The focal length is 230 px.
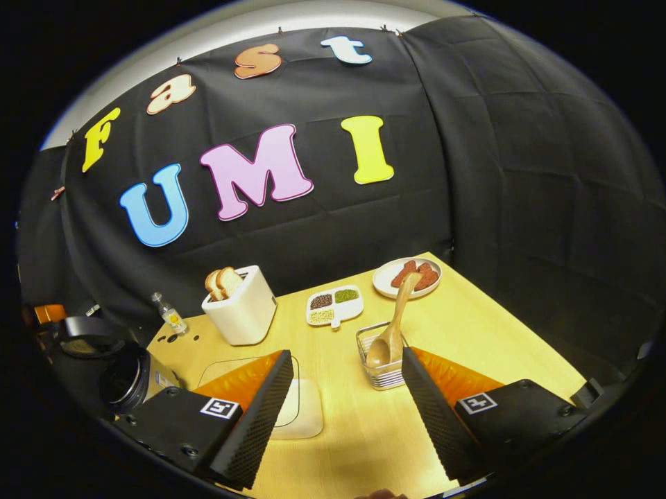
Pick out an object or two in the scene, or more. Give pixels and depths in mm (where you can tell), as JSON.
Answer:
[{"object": "toaster", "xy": [242, 313], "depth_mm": 503}, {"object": "small bottle", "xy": [169, 315], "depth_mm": 618}, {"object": "divided dish", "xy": [334, 306], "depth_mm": 597}, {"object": "wire chopstick holder", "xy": [386, 379]}, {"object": "open rice cooker", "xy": [124, 378]}, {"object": "plate", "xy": [383, 280], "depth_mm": 656}]

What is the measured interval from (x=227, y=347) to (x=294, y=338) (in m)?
0.233

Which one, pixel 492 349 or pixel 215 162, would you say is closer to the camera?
pixel 492 349

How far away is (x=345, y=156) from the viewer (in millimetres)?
770

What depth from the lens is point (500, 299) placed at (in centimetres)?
76.4

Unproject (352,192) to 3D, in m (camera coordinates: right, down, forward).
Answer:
(0.073, -0.247, 0.815)

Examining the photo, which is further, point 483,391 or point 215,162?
point 215,162

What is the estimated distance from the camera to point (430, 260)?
633 mm

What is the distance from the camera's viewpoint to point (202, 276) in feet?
2.625

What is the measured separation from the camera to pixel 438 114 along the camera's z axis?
748 millimetres

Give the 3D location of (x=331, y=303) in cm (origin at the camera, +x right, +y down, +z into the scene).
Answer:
(-0.4, 17.4, 61.8)

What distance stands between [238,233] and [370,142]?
25.20 inches

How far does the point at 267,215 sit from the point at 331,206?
0.781 ft

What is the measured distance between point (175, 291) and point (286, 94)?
1031 millimetres

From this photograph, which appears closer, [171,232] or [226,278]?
[226,278]

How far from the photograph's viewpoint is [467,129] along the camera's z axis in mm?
658

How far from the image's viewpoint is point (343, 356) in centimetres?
42.4

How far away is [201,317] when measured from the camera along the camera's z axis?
77.2 centimetres
